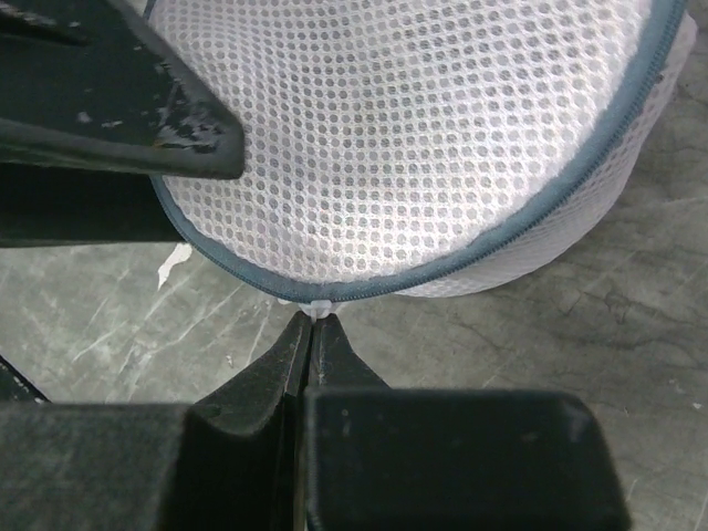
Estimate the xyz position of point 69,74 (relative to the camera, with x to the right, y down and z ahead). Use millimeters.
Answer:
(-53, -36, 87)

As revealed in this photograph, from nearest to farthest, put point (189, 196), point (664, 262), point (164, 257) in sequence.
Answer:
point (189, 196) < point (664, 262) < point (164, 257)

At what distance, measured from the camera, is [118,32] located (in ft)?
0.303

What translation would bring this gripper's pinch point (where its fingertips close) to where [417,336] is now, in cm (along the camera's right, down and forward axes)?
(4.2, 1.6, 8.4)

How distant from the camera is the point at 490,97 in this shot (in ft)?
0.399

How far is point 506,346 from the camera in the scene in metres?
0.219

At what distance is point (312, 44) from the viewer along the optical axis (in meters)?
0.143

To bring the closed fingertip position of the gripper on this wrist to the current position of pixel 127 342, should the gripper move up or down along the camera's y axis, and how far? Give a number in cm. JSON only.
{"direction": "down", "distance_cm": 3.0}

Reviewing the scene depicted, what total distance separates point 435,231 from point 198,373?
19.8cm

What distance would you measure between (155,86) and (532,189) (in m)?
0.086

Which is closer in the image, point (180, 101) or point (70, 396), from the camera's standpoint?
point (180, 101)

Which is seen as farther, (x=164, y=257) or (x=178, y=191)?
(x=164, y=257)

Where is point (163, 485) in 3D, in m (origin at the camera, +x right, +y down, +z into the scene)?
(-0.012, 0.014, 0.030)

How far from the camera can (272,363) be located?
0.098m

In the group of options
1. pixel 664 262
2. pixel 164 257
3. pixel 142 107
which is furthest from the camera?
pixel 164 257

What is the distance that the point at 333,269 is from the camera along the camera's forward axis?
0.131 metres

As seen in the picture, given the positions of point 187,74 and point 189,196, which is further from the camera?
point 189,196

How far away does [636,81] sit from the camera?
0.342ft

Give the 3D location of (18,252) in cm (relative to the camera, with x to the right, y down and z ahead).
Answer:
(-25.3, -1.0, 34.8)

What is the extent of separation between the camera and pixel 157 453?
3.1cm

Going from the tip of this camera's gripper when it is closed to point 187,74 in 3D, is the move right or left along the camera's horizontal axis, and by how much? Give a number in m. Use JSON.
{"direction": "left", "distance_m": 0.023}

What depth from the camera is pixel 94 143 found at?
8.6 cm

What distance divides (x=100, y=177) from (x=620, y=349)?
0.213 m

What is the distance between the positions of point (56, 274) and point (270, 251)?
269 millimetres

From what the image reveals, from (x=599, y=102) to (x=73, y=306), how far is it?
328 millimetres

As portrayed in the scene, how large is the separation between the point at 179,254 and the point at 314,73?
18.7 cm

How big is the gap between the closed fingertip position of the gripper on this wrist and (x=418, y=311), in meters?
0.097
